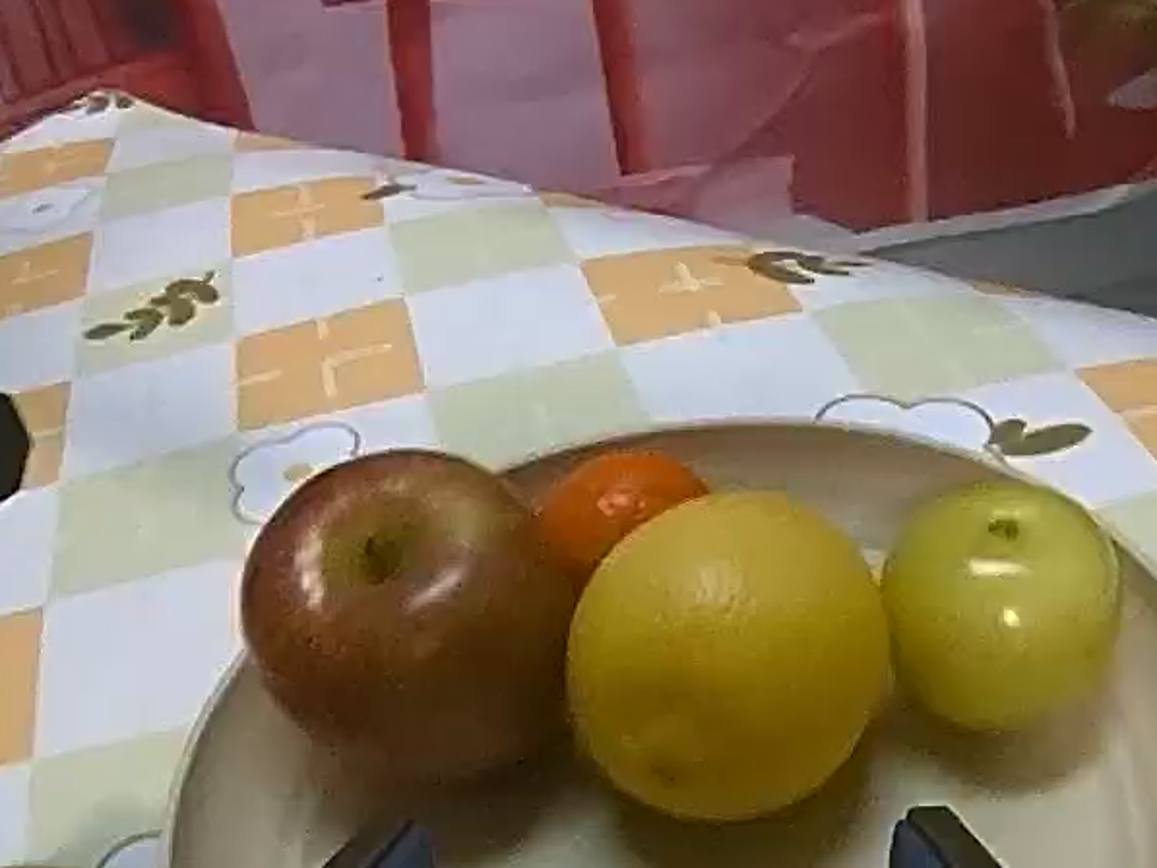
Compared with the glossy red apple, which side edge of the frame is the smooth yellow-green round fruit at <1002, 601> closer to, right or left?
1) right
2) left
1)
To get the large yellow orange at <729, 653> sliding away from the glossy red apple, which side of it do I hit, right or left, camera view?
1) left
2) right
1)
Listing the large yellow orange at <729, 653> and the smooth yellow-green round fruit at <1002, 601> by position from left to right, someone accidentally reversed the order. Which ended up first, the smooth yellow-green round fruit at <1002, 601> or the large yellow orange at <729, 653>?
1) the smooth yellow-green round fruit
2) the large yellow orange
1)
